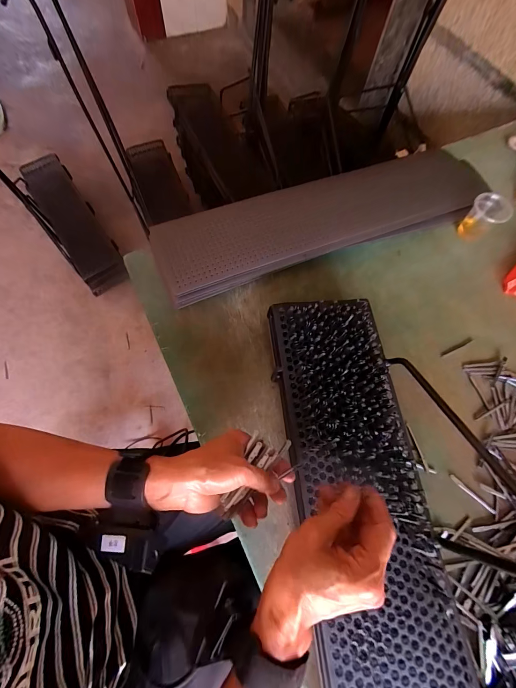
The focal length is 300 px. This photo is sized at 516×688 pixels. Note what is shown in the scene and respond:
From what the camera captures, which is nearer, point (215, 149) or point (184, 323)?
point (184, 323)

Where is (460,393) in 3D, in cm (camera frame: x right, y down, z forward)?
(31.2, 7.6, 46.1)

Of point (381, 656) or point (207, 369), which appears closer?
point (381, 656)

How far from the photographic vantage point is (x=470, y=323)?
0.510 m

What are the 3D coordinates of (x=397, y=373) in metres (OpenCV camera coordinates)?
(0.216, 0.046, 0.461)

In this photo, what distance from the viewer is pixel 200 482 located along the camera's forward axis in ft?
0.882

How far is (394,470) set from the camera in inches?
13.07

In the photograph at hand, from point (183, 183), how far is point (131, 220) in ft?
1.012

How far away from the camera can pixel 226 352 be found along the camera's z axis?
45.6cm

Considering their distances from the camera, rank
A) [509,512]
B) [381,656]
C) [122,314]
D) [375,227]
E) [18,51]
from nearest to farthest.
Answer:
[381,656] < [509,512] < [375,227] < [122,314] < [18,51]

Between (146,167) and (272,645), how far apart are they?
1.551m

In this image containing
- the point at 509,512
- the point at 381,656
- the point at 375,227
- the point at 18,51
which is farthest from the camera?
the point at 18,51

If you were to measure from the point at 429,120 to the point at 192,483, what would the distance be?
1.439m

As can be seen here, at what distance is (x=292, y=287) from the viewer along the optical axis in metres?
0.519

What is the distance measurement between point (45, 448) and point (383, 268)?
0.559 metres

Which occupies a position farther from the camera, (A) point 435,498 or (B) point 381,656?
(A) point 435,498

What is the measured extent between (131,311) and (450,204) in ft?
3.232

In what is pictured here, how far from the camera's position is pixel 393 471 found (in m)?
0.331

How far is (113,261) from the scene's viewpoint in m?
1.008

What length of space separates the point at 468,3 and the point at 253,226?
102.9 cm

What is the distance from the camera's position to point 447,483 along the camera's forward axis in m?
0.410

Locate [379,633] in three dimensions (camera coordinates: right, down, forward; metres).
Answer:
(0.120, 0.285, 0.294)

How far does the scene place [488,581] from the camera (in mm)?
363
